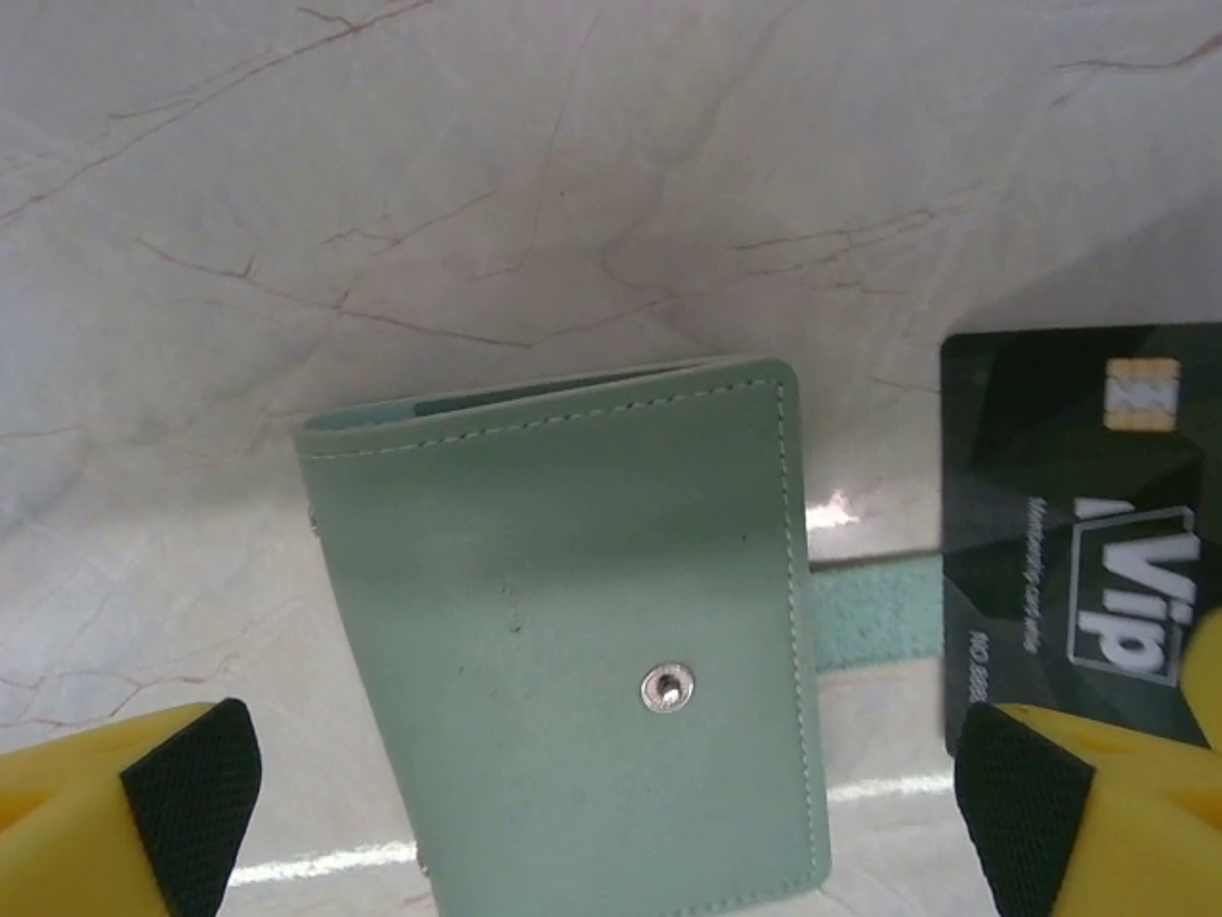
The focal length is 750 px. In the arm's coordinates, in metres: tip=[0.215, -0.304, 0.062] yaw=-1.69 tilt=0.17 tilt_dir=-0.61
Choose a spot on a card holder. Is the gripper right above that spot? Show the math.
Card holder: pixel (566, 558)
Where the gripper would land: (590, 628)
Offset right in the picture ≈ -0.004 m
Offset up in the picture ≈ 0.013 m
Picture right, in the arm's axes = (cos(yaw), sin(yaw)) = (cos(-1.69), sin(-1.69)) = (-0.119, -0.993)
Picture up, in the arm's axes = (-sin(yaw), cos(yaw)) = (0.993, -0.119)
Move = offset right × picture right + offset up × picture up = -0.004 × (-0.119, -0.993) + 0.013 × (0.993, -0.119) = (0.013, 0.002) m
Target = tip + move = (0.215, -0.304) + (0.013, 0.002) = (0.228, -0.302) m
Length of the move = √(0.013² + 0.002²) = 0.013 m
Lined up (within 0.02 m)? 0.013 < 0.02, so yes
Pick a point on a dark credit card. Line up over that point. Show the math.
Dark credit card: pixel (1083, 430)
Where the gripper would land: (590, 628)
Offset right in the picture ≈ 0.080 m
Offset up in the picture ≈ 0.030 m
Picture right, in the arm's axes = (cos(yaw), sin(yaw)) = (cos(-1.69), sin(-1.69)) = (-0.119, -0.993)
Picture up, in the arm's axes = (-sin(yaw), cos(yaw)) = (0.993, -0.119)
Move = offset right × picture right + offset up × picture up = 0.080 × (-0.119, -0.993) + 0.030 × (0.993, -0.119) = (0.020, -0.083) m
Target = tip + move = (0.215, -0.304) + (0.020, -0.083) = (0.235, -0.387) m
Length of the move = √(0.020² + (-0.083)²) = 0.085 m
Already lined up (within 0.02 m)? 0.085 ≥ 0.02, so no
